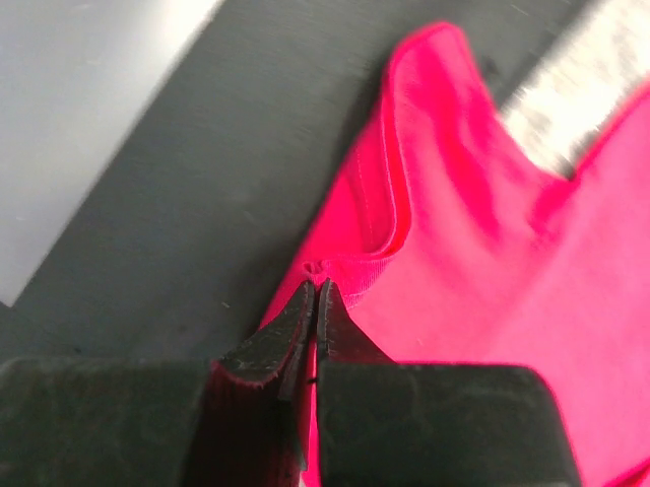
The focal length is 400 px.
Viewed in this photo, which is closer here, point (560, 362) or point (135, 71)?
point (135, 71)

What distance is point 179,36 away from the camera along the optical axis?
0.154 m

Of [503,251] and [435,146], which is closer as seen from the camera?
[435,146]

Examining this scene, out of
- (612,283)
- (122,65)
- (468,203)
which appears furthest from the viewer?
(612,283)

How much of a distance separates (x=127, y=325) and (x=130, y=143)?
8.2 centimetres

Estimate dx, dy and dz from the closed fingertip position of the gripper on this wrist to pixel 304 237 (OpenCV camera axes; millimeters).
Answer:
(-8, -20, 32)

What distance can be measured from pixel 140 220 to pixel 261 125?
2.59 inches

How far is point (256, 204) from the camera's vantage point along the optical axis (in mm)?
174

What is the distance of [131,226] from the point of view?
0.170 metres

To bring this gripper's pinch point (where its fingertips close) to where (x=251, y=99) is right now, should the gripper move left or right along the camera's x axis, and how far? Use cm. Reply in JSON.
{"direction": "left", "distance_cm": 2.8}

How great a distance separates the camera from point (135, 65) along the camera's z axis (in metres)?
0.155

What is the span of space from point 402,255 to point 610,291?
12.0cm

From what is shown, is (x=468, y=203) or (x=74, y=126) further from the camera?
(x=468, y=203)

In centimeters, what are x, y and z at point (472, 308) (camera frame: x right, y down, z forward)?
(7.2, 3.5, 20.5)

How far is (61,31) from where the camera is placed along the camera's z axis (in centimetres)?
14.9

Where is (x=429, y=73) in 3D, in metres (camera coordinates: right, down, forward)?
(0.040, -0.070, 0.165)

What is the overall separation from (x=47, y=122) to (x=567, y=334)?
0.877ft

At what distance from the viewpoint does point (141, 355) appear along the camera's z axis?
7.37 inches

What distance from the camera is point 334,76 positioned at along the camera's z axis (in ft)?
0.538

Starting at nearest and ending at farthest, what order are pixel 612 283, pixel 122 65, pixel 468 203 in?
1. pixel 122 65
2. pixel 468 203
3. pixel 612 283

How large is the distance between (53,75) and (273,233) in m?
0.105

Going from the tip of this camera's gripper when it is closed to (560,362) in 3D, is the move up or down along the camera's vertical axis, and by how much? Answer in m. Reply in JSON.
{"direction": "down", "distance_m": 0.049}

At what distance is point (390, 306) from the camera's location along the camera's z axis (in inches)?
7.79

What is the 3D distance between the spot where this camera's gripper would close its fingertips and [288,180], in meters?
0.053

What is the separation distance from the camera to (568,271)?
8.08 inches

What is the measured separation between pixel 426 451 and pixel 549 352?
0.737 ft

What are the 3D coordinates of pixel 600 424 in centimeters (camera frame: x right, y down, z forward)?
(16.2, 11.1, 23.8)
